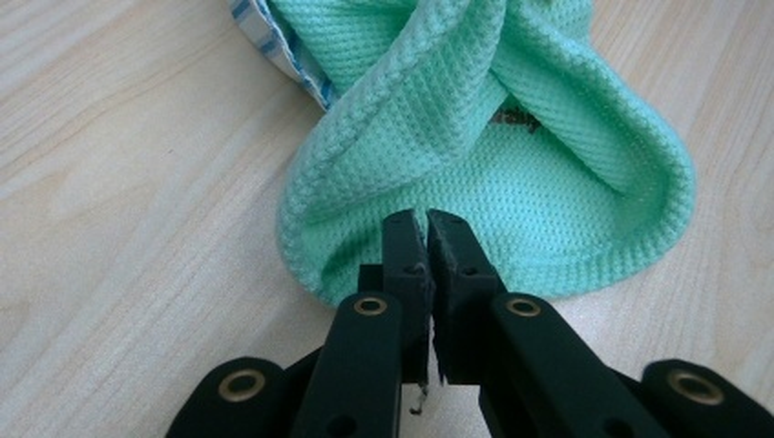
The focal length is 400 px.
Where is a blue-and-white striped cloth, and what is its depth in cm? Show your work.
Pixel: (274, 41)
Edge pixels: (270, 61), (296, 38)
Size in pixels = sqrt((296 - 270)^2 + (61 - 38)^2) = 35 px
Real size: about 1.1 cm
Depth = focal length * real size / size in pixels = 400 * 1.1 / 35 = 12.6 cm
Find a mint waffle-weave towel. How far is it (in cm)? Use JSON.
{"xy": [568, 188], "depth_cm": 11.1}
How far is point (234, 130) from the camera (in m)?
0.12
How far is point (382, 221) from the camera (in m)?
0.09
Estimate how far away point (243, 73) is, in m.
0.13
